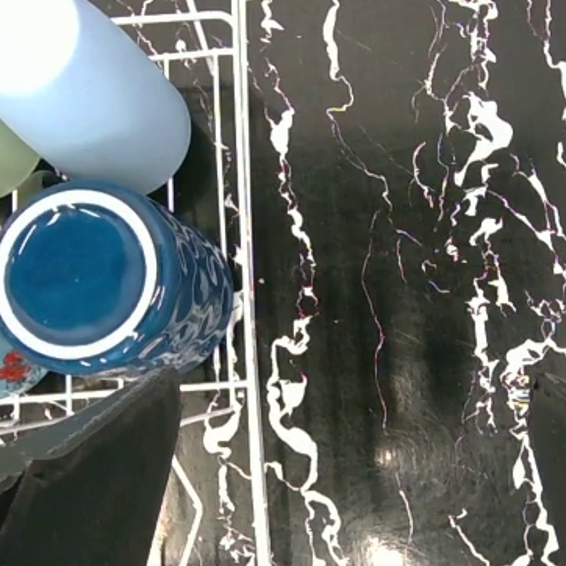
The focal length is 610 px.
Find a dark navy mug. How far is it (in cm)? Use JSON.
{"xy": [108, 286], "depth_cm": 25.1}
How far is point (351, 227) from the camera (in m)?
0.37
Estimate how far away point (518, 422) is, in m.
0.35
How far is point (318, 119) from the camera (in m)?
0.37
